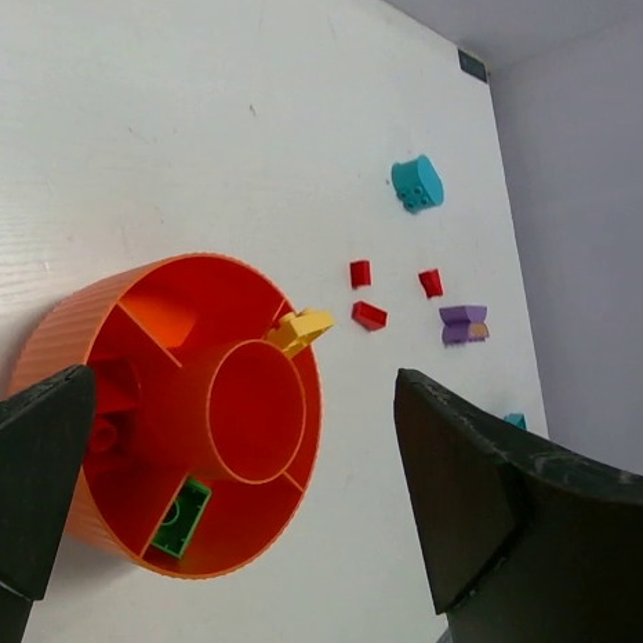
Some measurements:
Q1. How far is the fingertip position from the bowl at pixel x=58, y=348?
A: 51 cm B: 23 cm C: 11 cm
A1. C

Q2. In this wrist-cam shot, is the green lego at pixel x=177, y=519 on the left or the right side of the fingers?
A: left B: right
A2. A

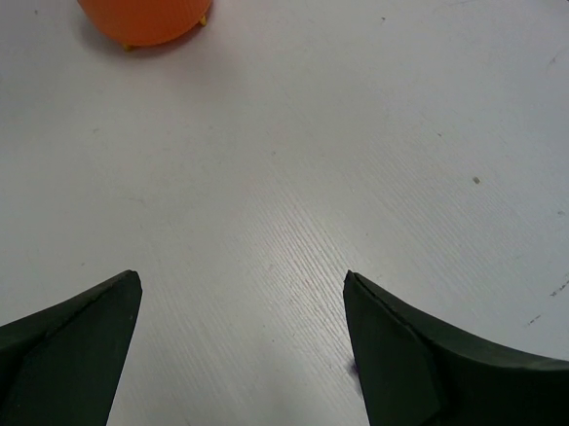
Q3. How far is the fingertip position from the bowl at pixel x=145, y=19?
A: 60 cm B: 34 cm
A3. B

